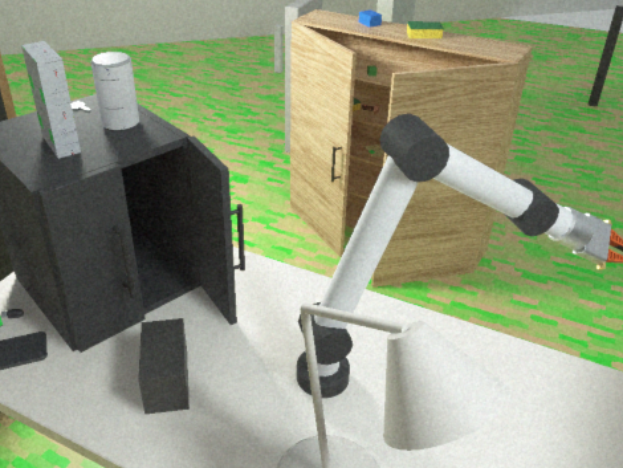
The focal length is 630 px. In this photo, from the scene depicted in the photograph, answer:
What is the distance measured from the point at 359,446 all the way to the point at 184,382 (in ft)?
0.915

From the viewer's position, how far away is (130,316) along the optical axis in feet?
3.705

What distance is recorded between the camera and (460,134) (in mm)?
1946

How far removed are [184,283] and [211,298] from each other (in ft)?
0.220

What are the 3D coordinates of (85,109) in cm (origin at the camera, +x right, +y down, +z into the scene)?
(-42.0, -23.1, 112.9)

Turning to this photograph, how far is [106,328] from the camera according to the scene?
110.2 cm

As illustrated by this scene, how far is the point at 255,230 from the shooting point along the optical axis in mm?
2494

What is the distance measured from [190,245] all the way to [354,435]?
0.463 meters

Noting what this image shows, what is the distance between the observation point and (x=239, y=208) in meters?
1.056

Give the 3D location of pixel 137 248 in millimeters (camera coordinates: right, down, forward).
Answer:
(-372, 31, 1315)

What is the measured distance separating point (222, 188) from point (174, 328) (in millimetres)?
249

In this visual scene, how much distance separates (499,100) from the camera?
6.265ft

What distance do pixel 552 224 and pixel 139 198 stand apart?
0.789 metres

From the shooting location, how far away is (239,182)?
9.152ft

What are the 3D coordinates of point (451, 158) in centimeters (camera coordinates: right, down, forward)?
(18.9, -10.3, 86.4)

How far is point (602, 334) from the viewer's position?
6.830 feet

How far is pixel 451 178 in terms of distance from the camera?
885 mm
